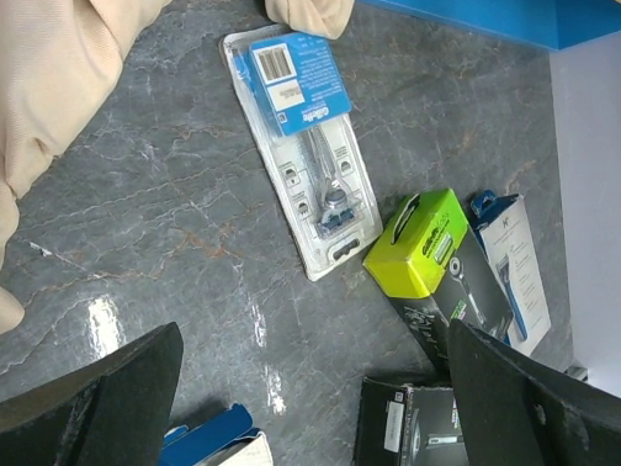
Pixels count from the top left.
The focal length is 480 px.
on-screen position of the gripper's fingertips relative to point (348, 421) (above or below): Above
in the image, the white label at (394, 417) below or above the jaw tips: Below
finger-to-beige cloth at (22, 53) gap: 20.2 centimeters
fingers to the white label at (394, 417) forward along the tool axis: 8.6 centimeters
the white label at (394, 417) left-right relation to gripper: Right
